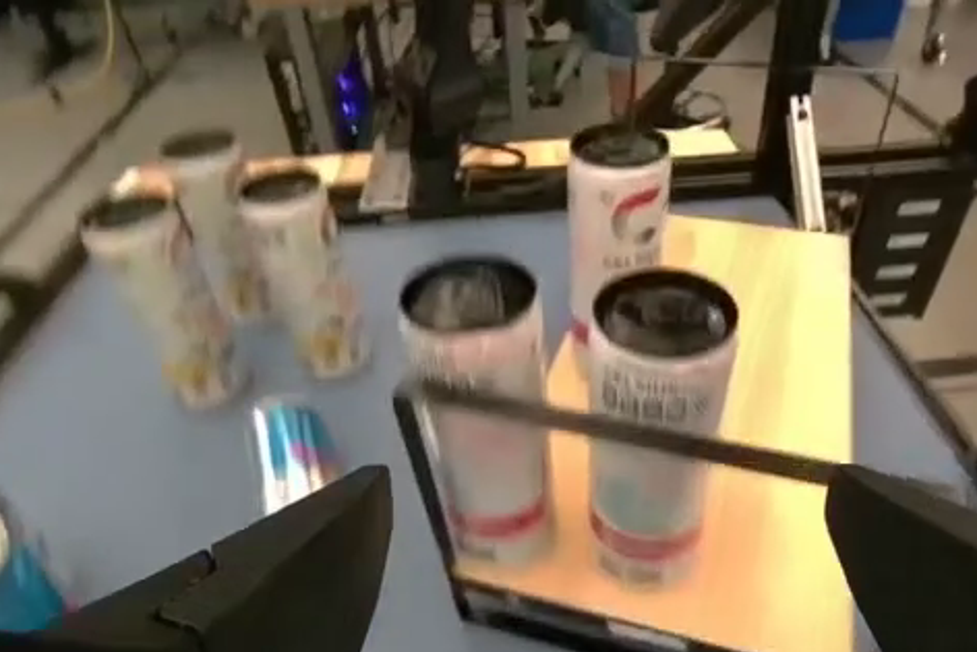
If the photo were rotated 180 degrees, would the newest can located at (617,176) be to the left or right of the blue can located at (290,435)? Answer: left
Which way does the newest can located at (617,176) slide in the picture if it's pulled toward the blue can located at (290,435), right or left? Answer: left
